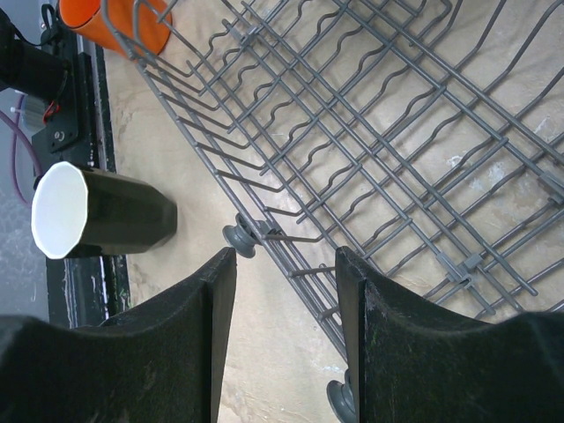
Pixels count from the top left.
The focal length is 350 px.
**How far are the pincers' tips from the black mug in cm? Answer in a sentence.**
The Euclidean distance from the gripper fingertips to the black mug is 20.6cm.

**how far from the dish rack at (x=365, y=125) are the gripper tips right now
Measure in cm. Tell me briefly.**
The dish rack sits 17.9cm from the gripper's fingertips.

